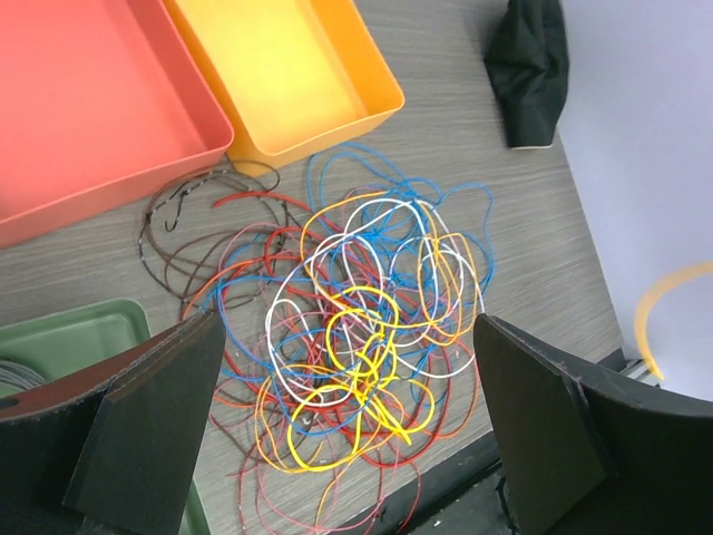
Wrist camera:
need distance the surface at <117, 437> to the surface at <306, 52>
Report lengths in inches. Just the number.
18

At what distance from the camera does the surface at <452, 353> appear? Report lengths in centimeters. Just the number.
49

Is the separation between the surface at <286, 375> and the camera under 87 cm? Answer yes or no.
Yes

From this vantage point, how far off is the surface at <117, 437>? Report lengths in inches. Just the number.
3

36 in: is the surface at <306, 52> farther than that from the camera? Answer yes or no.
No

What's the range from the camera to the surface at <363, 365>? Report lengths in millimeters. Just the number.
416

